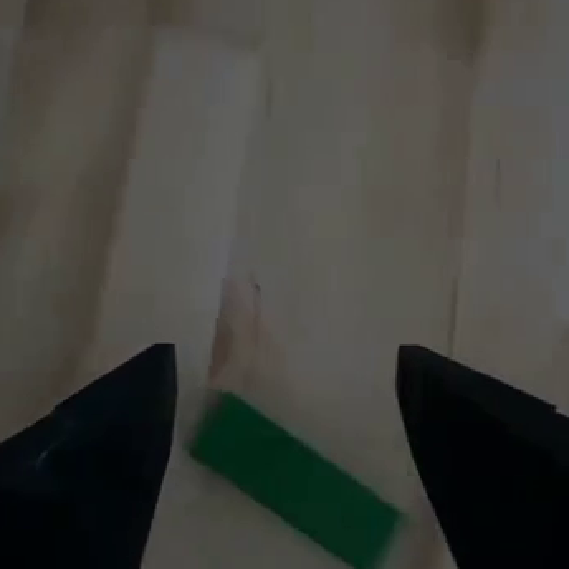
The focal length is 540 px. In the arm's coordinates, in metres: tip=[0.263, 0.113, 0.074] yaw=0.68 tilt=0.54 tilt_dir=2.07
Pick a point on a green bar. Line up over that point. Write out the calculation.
Green bar: at (293, 477)
Spot straight below the gripper: (243, 366)
Gap right in the image ≈ 0.017 m
Gap up in the image ≈ -0.038 m
Image right, in the arm's axes = (cos(yaw), sin(yaw)) = (cos(0.68), sin(0.68)) = (0.778, 0.629)
Image up, in the arm's axes = (-sin(yaw), cos(yaw)) = (-0.629, 0.778)
Move = gap right × image right + gap up × image up = 0.017 × (0.778, 0.629) + (-0.038) × (-0.629, 0.778) = (0.037, -0.019) m
Goal = tip + move = (0.263, 0.113) + (0.037, -0.019) = (0.300, 0.094) m
Distance to move = √(0.037² + (-0.019)²) = 0.042 m
Already lined up (within 0.02 m)? 0.042 ≥ 0.02, so no
